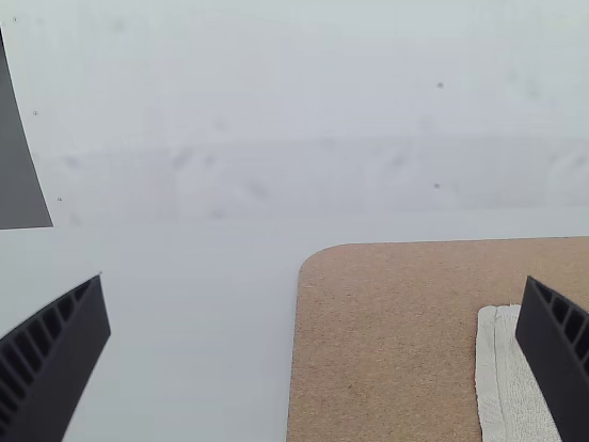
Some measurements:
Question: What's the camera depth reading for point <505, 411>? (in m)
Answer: Around 0.310 meters.

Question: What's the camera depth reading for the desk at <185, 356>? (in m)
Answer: Around 0.376 meters.

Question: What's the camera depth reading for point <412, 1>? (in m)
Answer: Around 0.637 meters.

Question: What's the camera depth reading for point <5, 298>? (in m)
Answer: Around 0.435 meters.

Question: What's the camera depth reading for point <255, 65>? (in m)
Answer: Around 0.698 meters.

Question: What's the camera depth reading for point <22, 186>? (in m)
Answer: Around 1.977 meters.

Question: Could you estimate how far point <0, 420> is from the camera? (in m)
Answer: Around 0.084 meters.

